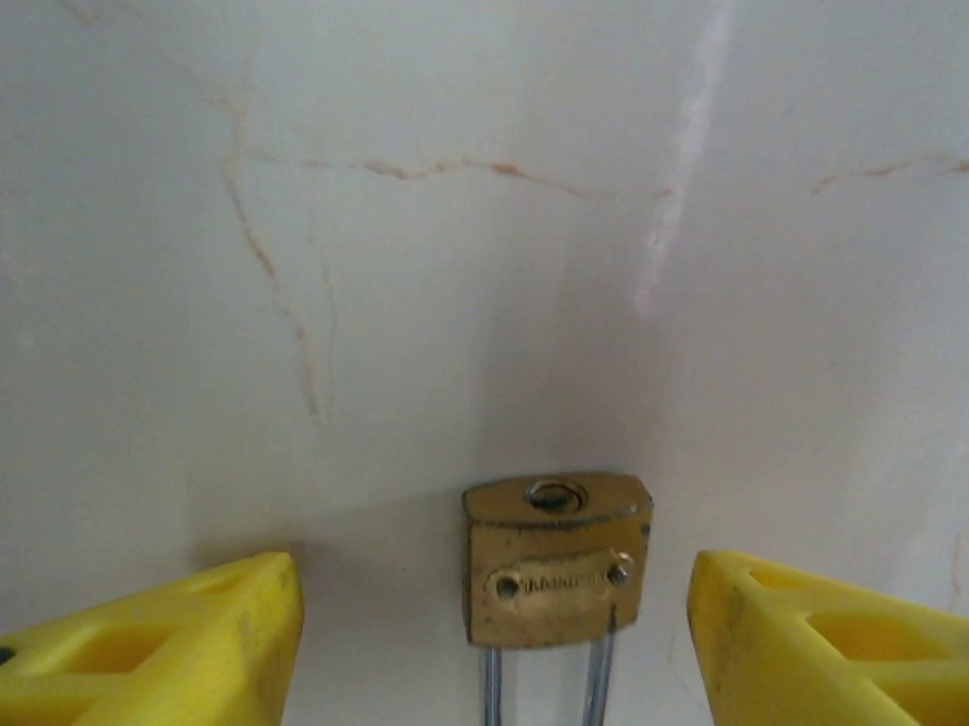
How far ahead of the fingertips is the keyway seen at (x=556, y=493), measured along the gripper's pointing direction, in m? around 0.008 m
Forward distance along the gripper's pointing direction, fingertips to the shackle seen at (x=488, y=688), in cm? around 0.5 cm
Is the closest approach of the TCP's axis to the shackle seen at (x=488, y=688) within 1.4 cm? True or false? false
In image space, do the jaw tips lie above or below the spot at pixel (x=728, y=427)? below
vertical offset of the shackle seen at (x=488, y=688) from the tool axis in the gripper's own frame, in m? 0.033 m down
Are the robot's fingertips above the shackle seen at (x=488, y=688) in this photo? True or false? true
